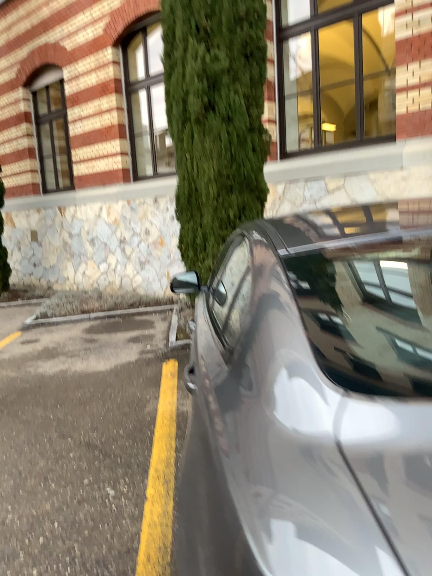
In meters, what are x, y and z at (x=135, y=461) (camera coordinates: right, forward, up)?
(-0.48, 2.85, -1.07)

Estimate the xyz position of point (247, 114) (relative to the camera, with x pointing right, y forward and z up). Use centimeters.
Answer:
(33, 483, 169)

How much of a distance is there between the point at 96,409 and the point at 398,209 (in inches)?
115

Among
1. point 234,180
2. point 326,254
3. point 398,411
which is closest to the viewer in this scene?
point 398,411

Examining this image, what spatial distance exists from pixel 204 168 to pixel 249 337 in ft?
13.2

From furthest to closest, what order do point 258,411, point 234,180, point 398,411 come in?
point 234,180 → point 258,411 → point 398,411

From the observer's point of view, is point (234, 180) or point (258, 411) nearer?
point (258, 411)

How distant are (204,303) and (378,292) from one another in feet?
3.15

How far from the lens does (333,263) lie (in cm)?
126

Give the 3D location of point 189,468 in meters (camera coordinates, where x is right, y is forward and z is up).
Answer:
(-0.07, 1.21, -0.47)

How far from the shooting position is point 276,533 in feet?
2.16

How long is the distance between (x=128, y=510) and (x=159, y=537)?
0.99 feet

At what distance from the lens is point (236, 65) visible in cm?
479

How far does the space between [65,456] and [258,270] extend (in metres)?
2.15

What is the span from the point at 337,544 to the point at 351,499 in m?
0.07

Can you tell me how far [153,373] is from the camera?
4.37m

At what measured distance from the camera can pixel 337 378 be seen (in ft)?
2.83

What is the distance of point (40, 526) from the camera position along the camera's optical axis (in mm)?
2285

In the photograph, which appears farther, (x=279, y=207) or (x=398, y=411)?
(x=279, y=207)

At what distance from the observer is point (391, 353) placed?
3.03 ft

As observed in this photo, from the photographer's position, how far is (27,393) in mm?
4160

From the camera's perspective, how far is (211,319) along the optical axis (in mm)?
1748

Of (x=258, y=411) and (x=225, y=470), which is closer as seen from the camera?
(x=225, y=470)
